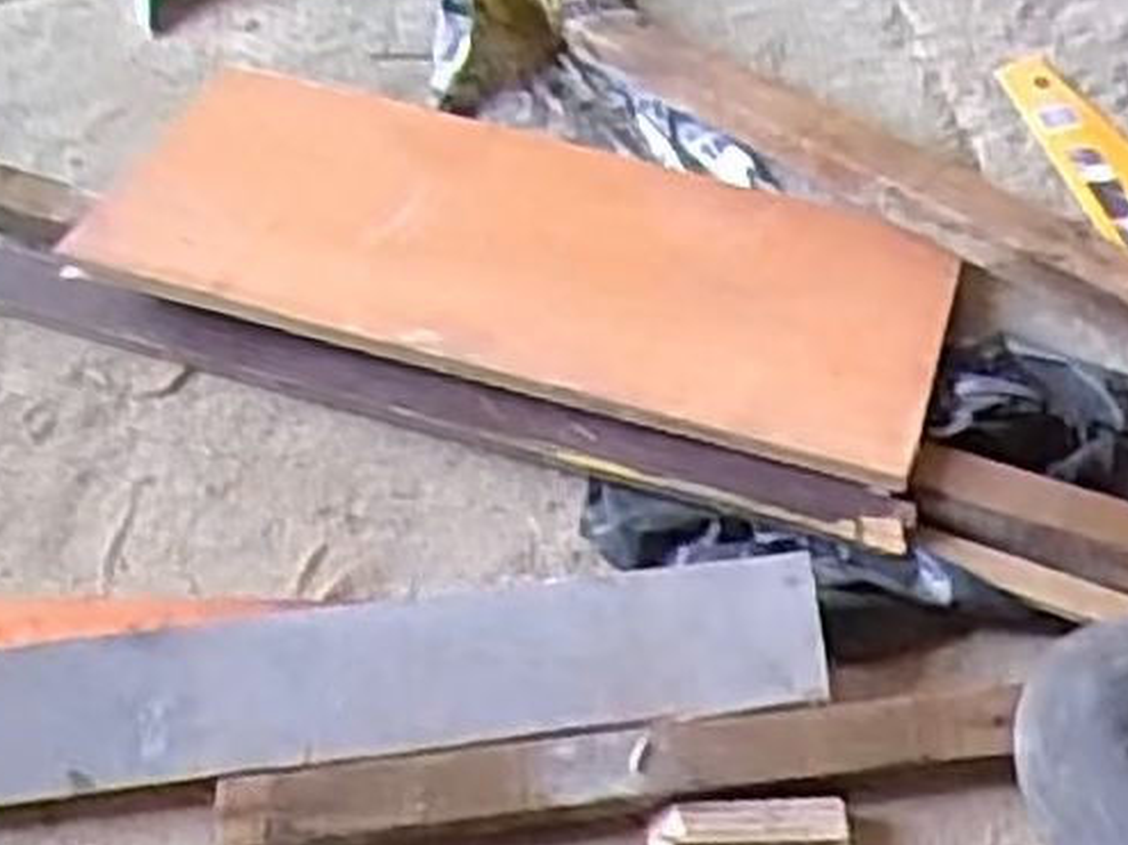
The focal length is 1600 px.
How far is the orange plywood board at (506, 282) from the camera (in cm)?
75.7
